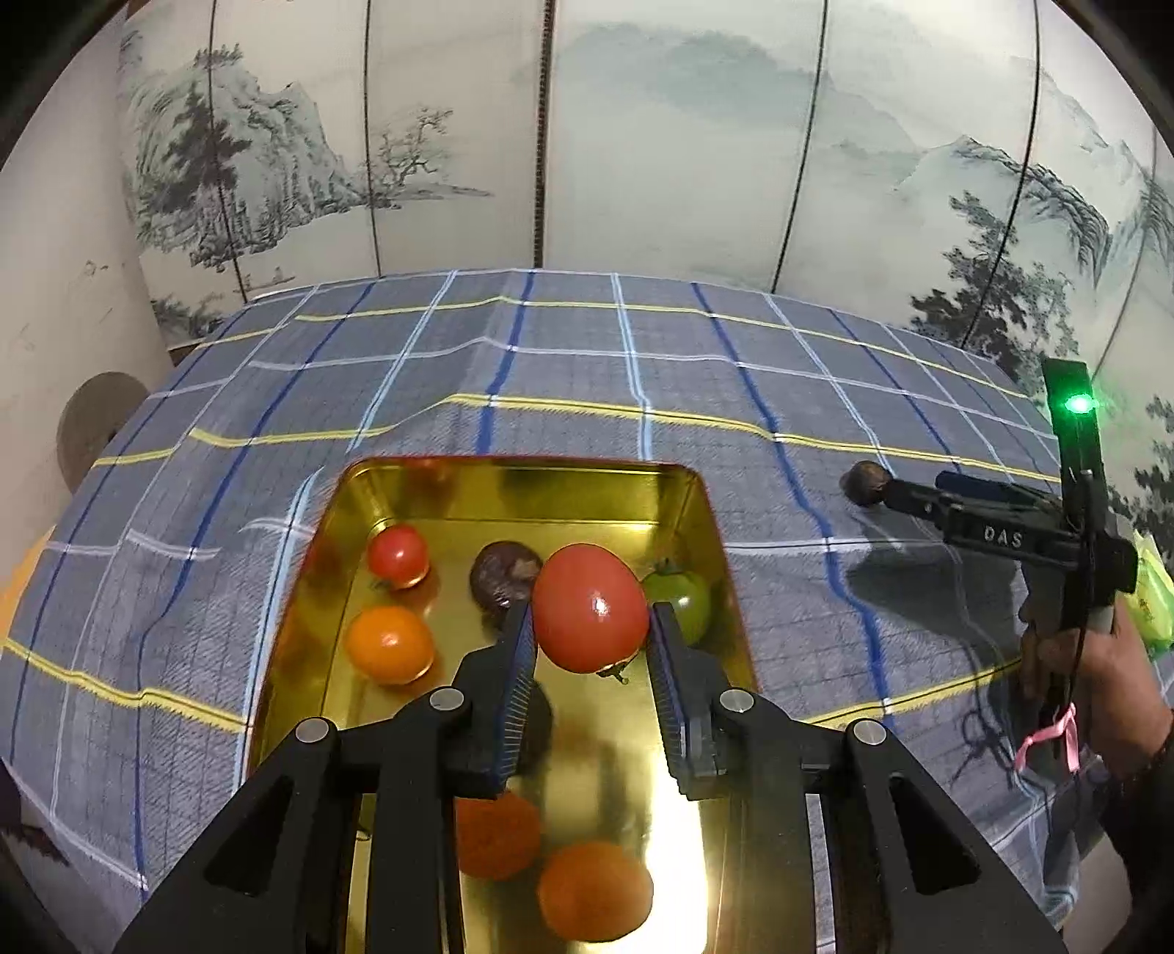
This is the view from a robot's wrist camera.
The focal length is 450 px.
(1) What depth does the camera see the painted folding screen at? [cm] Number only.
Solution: 63.3
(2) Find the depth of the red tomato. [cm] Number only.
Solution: 10.4
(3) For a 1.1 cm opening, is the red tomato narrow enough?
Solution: Nope
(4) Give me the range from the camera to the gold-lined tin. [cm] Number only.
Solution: 21.8
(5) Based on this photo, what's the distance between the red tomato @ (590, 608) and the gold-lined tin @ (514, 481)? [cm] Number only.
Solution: 12.5
